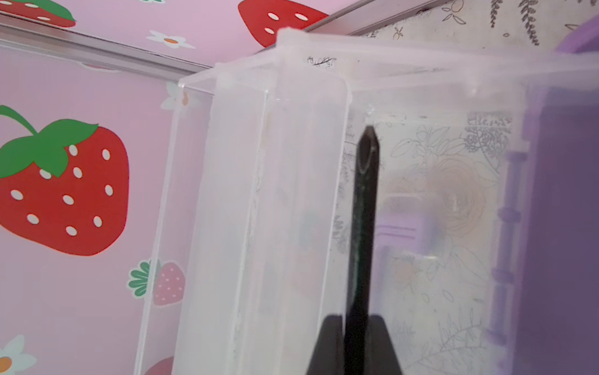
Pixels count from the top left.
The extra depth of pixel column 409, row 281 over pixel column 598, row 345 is 3 inches.
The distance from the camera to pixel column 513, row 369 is 6 inches.
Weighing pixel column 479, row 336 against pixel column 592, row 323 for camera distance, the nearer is pixel column 592, row 323.
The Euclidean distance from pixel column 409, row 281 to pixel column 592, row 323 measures 4 inches.
